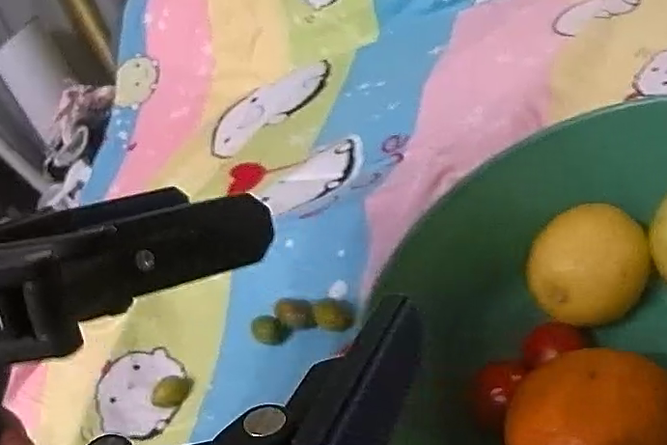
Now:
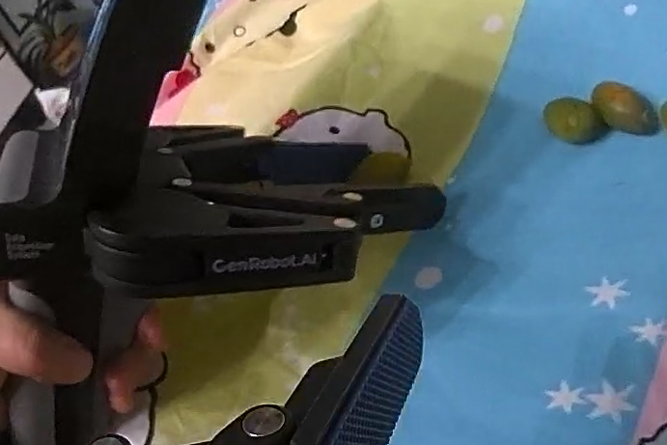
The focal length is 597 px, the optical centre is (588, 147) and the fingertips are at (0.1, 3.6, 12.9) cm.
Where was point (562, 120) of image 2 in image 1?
[259, 332]
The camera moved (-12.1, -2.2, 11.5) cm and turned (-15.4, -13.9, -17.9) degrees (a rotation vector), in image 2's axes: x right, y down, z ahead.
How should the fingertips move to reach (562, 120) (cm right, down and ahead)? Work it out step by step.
In image 1: (259, 332)
Lens distortion: too large to triangulate
Depth by eye ~ 25.9 cm
Right of the camera = (x - centre x) * depth / focal length = (562 - 588) * 25.9 / 597 = -1.1 cm
Down from the camera = (y - centre y) * depth / focal length = (120 - 147) * 25.9 / 597 = -1.2 cm
Offset = (right, down, depth) - fingertips = (-1.1, -1.2, 25.9) - (0.1, 3.6, 12.9) = (-1.2, -4.8, 13.0) cm
Between the fingers? no
